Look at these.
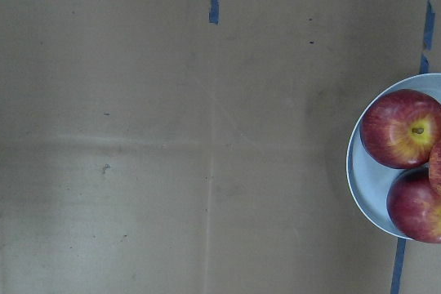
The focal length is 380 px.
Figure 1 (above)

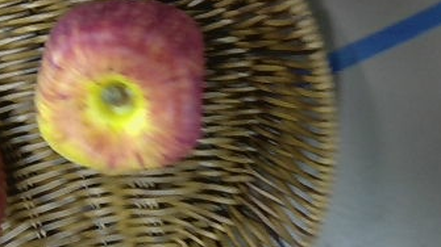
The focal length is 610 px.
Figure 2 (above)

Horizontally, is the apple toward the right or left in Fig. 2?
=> left
